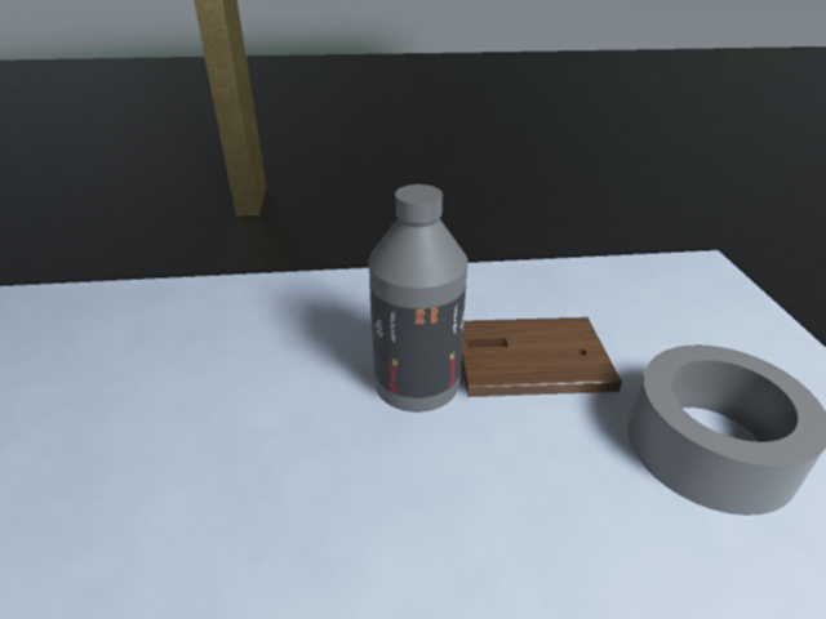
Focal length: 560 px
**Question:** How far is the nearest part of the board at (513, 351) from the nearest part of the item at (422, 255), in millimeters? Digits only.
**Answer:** 4

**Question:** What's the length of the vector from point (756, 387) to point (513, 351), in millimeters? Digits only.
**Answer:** 175

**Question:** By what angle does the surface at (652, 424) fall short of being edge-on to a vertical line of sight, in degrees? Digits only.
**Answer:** 0

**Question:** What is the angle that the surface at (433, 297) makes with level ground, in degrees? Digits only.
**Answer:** 90

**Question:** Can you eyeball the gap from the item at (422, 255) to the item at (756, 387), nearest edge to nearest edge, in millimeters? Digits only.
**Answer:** 128

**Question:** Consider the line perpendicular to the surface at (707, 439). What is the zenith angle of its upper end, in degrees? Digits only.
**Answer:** 0

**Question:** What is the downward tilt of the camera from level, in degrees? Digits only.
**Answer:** 36

